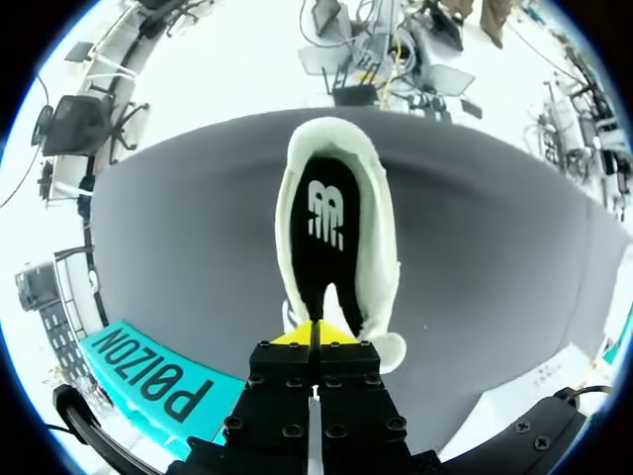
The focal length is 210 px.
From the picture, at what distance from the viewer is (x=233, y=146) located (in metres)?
0.221

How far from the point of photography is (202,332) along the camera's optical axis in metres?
0.272

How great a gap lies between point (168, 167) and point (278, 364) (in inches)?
12.34

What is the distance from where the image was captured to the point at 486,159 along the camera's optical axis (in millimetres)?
177

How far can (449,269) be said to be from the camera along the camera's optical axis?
0.670 feet

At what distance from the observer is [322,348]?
0.088m

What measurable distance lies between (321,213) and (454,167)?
0.161 metres

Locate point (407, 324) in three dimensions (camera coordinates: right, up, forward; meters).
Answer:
(0.107, -0.096, 0.221)

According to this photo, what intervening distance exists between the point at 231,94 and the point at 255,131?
1138 millimetres

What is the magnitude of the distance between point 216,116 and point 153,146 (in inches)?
39.29

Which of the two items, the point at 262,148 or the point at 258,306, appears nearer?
the point at 262,148

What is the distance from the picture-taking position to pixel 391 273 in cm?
13.9

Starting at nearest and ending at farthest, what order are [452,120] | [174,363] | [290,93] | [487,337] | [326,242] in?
[326,242], [487,337], [174,363], [452,120], [290,93]

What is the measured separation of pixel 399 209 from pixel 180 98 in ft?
5.494

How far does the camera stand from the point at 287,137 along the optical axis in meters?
0.210

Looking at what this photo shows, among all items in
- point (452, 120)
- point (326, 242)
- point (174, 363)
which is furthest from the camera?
point (452, 120)

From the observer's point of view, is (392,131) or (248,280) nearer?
(392,131)

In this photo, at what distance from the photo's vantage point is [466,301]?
8.09 inches

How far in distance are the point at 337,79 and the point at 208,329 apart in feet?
3.391

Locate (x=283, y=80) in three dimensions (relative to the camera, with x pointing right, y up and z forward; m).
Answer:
(-0.195, 0.901, 0.886)

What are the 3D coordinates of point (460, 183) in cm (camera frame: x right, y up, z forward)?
(15.9, 6.7, 18.8)

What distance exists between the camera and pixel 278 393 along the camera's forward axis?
6.5 centimetres

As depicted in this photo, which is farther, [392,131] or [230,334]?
[230,334]
